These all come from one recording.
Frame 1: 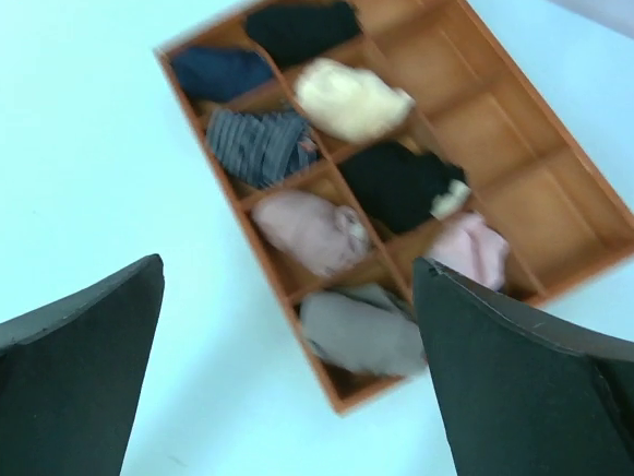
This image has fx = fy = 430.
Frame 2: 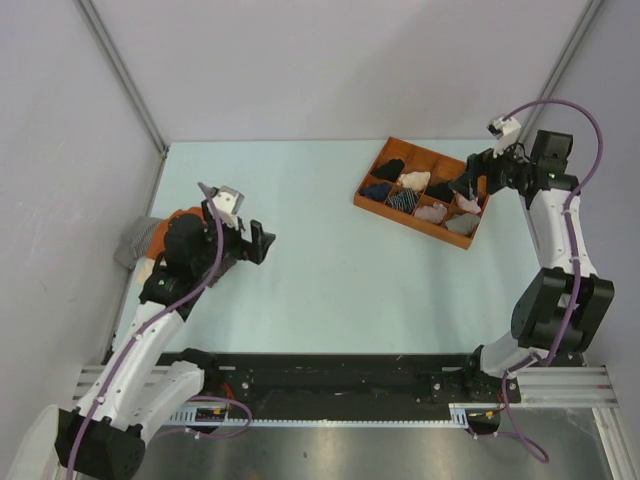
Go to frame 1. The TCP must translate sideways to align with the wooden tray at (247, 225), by 0.033 m left.
